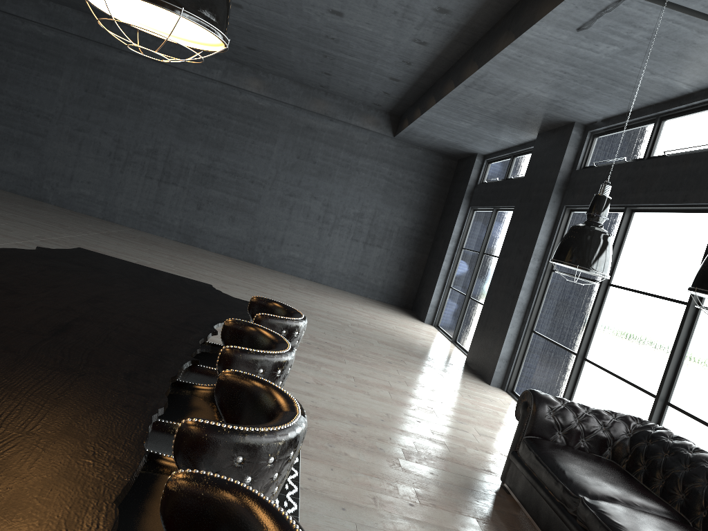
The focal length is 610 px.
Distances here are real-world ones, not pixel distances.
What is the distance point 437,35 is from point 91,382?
7.46 meters

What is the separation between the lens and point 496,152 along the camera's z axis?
40.5 feet

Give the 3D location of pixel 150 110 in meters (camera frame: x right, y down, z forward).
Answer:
(-4.67, -3.40, 14.05)

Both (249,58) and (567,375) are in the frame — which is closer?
(567,375)

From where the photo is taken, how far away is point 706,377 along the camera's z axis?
16.1 ft

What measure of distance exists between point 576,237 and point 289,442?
3.03 metres

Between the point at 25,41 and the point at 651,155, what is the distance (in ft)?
43.5

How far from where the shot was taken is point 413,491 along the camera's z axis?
13.5 ft

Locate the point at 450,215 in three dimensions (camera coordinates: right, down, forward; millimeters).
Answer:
(2179, -992, 13850)

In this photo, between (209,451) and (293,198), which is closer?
(209,451)

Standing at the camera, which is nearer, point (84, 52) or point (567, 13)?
point (567, 13)

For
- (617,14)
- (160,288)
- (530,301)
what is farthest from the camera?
(530,301)

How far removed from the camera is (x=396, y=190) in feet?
48.1

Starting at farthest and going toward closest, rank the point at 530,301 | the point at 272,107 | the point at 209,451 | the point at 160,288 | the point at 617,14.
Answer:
1. the point at 272,107
2. the point at 530,301
3. the point at 617,14
4. the point at 160,288
5. the point at 209,451

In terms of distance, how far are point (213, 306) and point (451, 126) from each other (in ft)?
28.0

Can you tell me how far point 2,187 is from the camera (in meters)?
13.9

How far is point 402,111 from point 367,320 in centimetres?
522

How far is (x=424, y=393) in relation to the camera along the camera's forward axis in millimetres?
6960

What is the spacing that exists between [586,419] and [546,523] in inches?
38.9

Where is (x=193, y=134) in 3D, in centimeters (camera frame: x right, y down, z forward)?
(-370, -289, 1417)

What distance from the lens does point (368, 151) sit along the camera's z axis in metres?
14.5

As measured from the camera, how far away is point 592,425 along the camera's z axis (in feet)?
15.1

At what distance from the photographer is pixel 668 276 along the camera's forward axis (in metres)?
5.78
